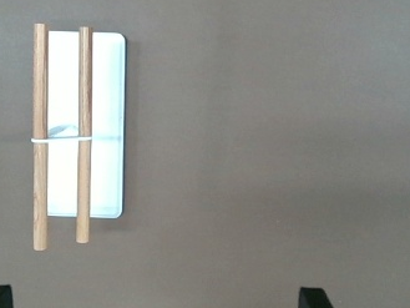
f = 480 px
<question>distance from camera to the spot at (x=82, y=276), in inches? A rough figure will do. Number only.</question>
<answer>26</answer>
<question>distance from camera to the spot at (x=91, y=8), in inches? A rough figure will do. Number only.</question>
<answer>24</answer>
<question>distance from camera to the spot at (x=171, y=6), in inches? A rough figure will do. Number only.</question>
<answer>24</answer>
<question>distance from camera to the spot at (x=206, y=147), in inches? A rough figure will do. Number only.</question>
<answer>25</answer>
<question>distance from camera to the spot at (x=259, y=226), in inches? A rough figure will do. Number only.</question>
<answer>26</answer>
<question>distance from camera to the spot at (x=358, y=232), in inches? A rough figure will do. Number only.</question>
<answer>26</answer>
